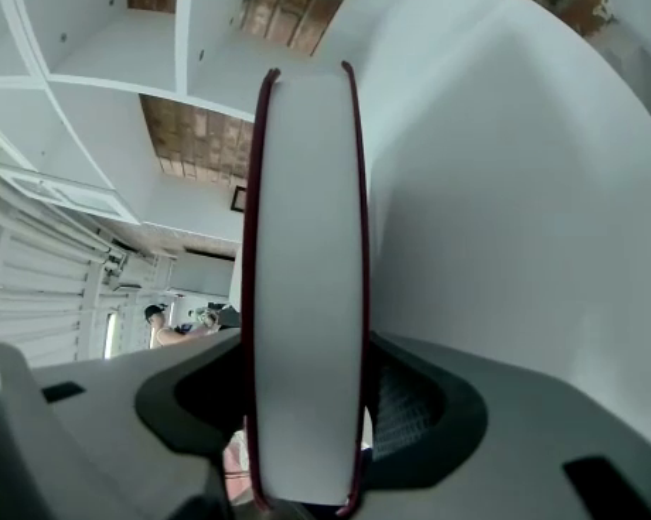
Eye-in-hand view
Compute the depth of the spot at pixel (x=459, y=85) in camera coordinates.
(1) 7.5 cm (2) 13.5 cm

(2) 13.5 cm

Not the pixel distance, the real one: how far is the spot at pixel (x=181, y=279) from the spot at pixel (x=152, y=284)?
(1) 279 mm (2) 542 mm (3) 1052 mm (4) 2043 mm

(3) 1052 mm

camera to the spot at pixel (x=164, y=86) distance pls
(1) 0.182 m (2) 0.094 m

(1) 0.182 m

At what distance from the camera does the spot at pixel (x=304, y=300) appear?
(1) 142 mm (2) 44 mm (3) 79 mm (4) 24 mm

(3) 79 mm

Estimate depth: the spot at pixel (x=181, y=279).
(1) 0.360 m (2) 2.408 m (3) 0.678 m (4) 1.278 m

(2) 2.408 m

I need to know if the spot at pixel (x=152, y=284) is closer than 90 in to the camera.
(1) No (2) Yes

(1) No

